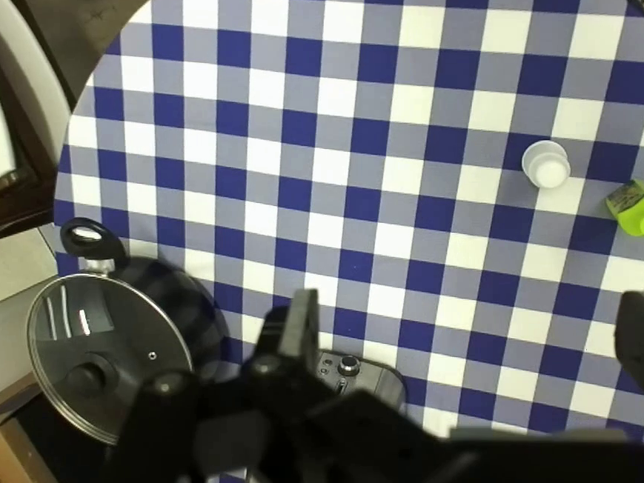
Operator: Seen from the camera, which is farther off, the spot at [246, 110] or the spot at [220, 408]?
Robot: That would be the spot at [246, 110].
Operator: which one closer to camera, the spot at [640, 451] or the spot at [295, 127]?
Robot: Looks like the spot at [640, 451].
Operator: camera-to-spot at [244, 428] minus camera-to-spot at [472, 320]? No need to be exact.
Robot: About -542 mm.
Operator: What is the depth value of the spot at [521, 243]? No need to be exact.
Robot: Maybe 611 mm.
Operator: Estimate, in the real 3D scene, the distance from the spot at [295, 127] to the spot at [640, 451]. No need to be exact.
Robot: About 602 mm, straight-line.
